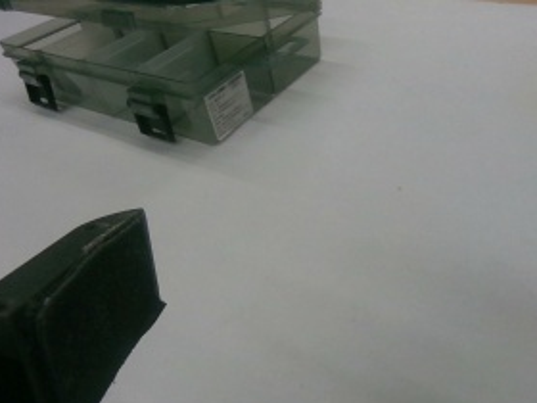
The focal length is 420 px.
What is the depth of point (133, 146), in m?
0.263
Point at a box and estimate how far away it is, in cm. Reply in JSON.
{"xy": [163, 62], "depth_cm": 25.6}
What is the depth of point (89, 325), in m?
0.068
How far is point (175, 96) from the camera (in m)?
0.238
